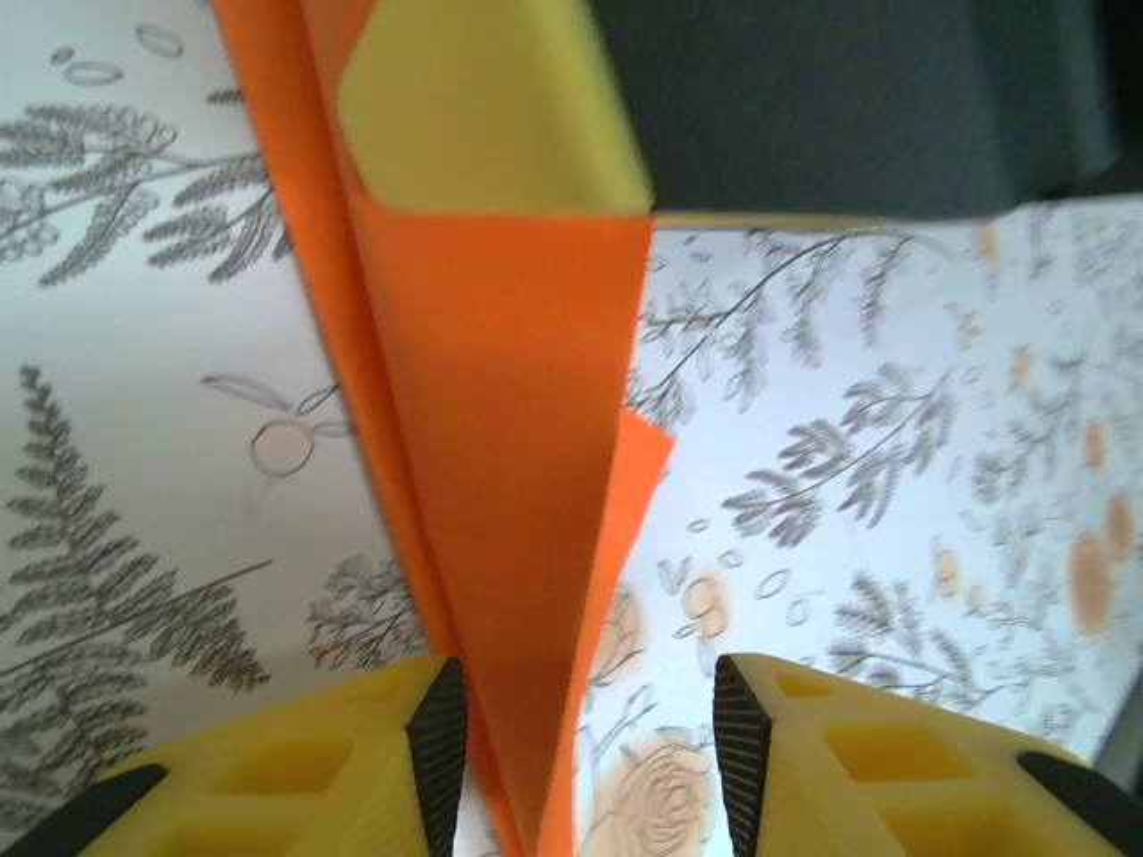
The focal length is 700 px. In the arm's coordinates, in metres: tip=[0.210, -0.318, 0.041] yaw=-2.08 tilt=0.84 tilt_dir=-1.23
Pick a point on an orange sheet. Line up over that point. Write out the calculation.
Orange sheet: at (483, 331)
Where the gripper would land: (549, 672)
Gap right in the picture ≈ -0.016 m
Gap up in the picture ≈ 0.047 m
Picture right, in the arm's axes = (cos(yaw), sin(yaw)) = (cos(-2.08), sin(-2.08)) = (-0.487, -0.873)
Picture up, in the arm's axes = (-sin(yaw), cos(yaw)) = (0.873, -0.487)
Move = gap right * picture right + gap up * picture up = -0.016 * (-0.487, -0.873) + 0.047 * (0.873, -0.487) = (0.049, -0.009) m
Target = tip + move = (0.210, -0.318) + (0.049, -0.009) = (0.259, -0.327) m
Distance to move = sqrt(0.049^2 + (-0.009)^2) = 0.050 m
Lined up to begin with (within 0.02 m)? 0.050 >= 0.02, so no
